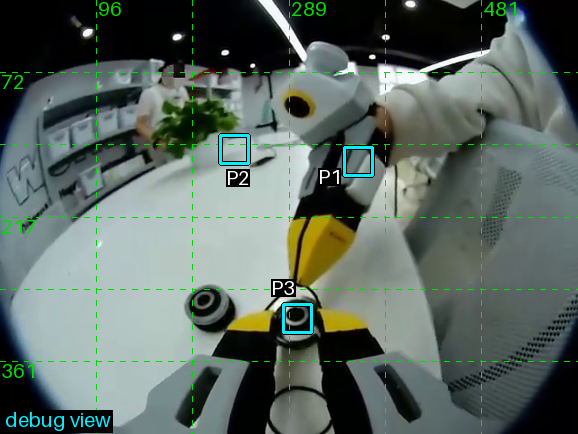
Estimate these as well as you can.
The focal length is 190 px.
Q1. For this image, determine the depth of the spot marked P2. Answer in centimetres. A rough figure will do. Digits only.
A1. 100

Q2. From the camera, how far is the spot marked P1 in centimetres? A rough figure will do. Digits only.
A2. 12

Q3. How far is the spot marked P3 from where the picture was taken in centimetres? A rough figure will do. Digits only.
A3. 13

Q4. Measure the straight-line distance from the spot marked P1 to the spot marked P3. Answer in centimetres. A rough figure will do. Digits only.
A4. 12

